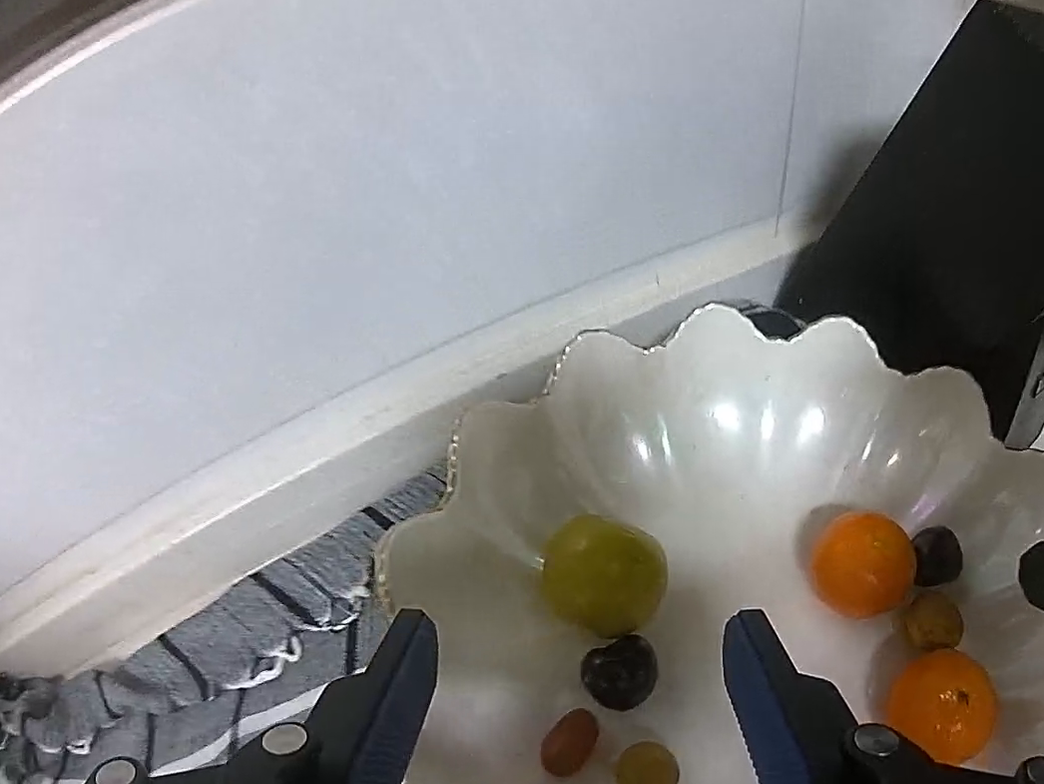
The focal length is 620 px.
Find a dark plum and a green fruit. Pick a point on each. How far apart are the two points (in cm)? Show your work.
Dark plum: at (620, 671), depth ≈ 21.4 cm
Green fruit: at (605, 573), depth ≈ 21.8 cm
Gap in the image plane ≈ 3.6 cm
Depth gap = 21.8 - 21.4 = 0.4 cm
Straight-line distance = sqrt(gap in the image plane^2 + depth gap^2) = sqrt(3.6^2 + 0.4^2) = 3.6 cm
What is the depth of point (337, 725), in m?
0.082
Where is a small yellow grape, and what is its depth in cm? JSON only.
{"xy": [648, 771], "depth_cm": 19.6}
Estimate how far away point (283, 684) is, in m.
0.241
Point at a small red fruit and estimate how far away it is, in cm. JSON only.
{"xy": [568, 741], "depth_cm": 20.4}
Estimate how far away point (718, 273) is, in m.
0.331
